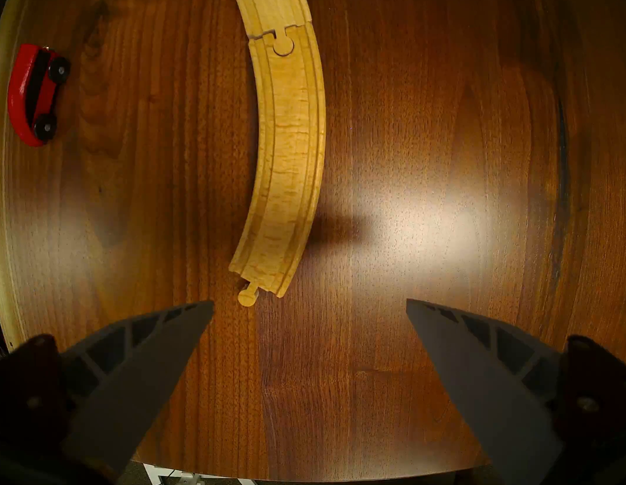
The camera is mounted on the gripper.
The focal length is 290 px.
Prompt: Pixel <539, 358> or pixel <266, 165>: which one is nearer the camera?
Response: Closer: pixel <539, 358>

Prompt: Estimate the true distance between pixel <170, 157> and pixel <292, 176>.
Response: Just about 84 mm.

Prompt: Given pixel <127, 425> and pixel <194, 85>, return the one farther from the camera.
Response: Pixel <194, 85>.

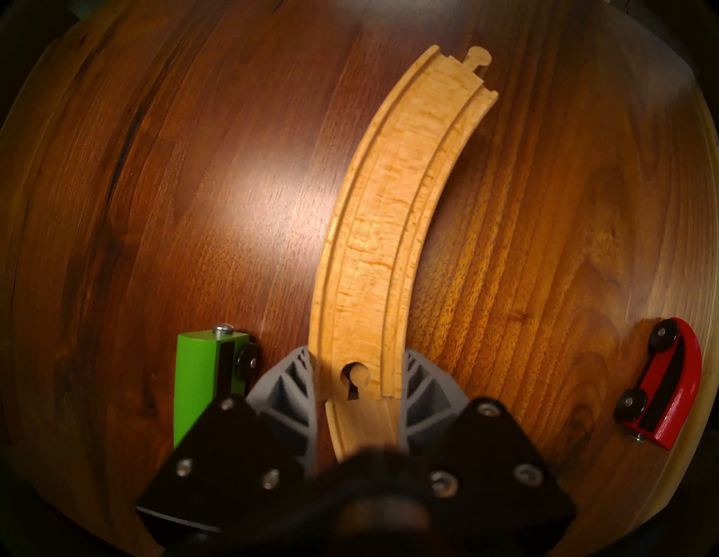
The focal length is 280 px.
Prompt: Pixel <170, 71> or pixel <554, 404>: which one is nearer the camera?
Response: Closer: pixel <554, 404>

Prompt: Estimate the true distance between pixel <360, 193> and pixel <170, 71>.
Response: Just about 210 mm.

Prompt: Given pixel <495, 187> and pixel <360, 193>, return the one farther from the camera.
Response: Pixel <495, 187>.

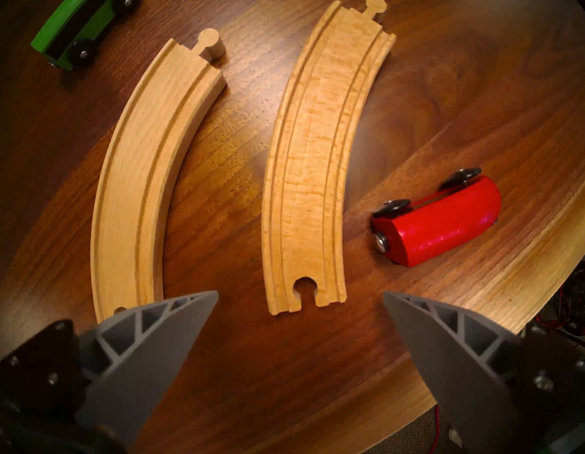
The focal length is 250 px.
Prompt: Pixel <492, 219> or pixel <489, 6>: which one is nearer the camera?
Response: Closer: pixel <492, 219>

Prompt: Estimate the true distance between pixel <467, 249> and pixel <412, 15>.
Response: Just about 142 mm.

